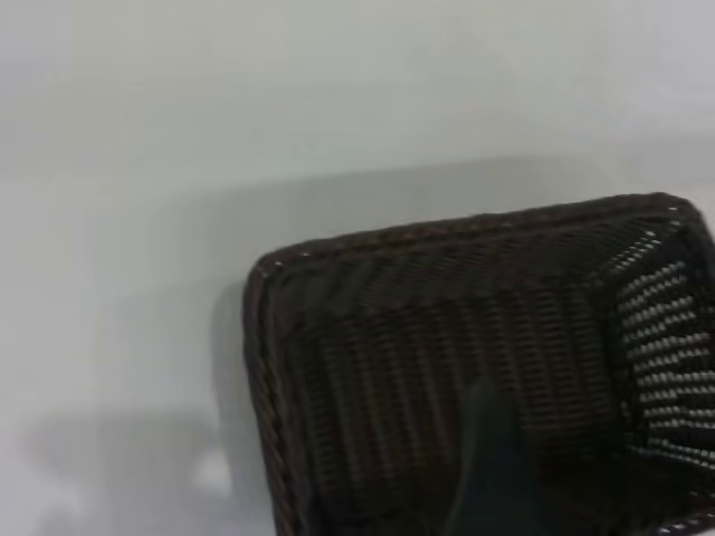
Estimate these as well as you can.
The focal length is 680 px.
For this image, determine the depth of the surface at x=499, y=114. Reply in plain English.
The depth at the surface at x=499, y=114 is 21.2 in.

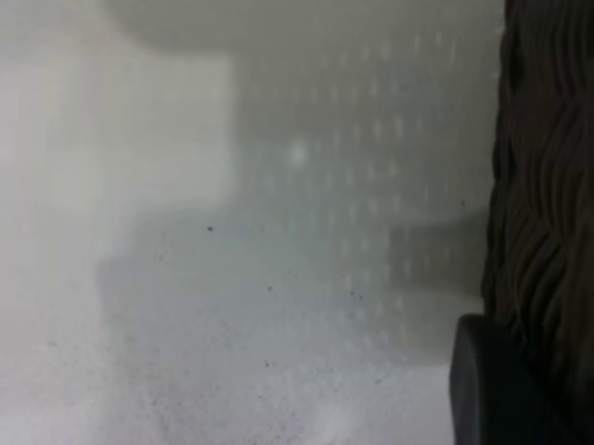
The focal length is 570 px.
For this image, determine the depth of the surface at x=120, y=208. Reply in plain English.
The depth at the surface at x=120, y=208 is 6.5 in.

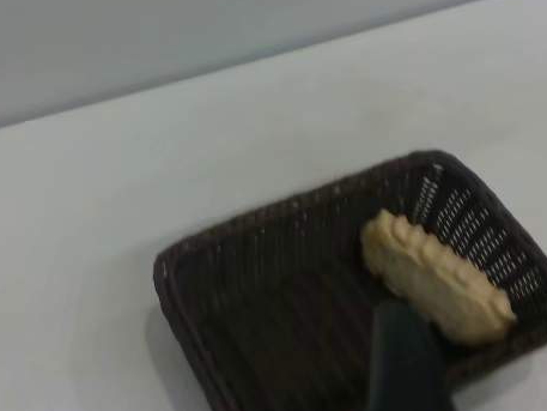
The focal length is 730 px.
For this image, determine the depth of the basket at x=267, y=322. Reply in plain English.
The depth at the basket at x=267, y=322 is 25.1 in.

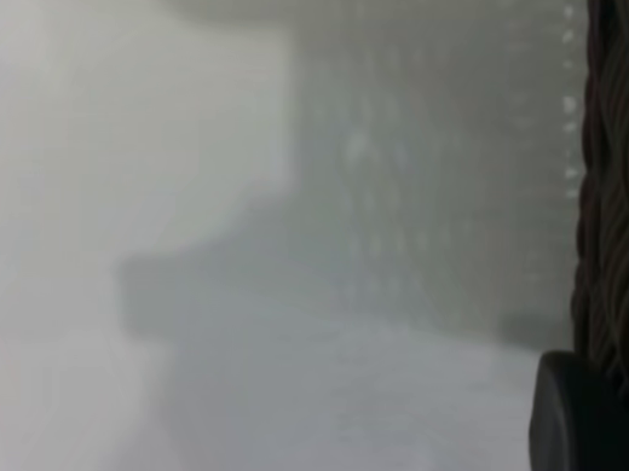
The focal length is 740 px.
For this image, determine the depth of the surface at x=174, y=166. Reply in plain English.
The depth at the surface at x=174, y=166 is 7.5 in.

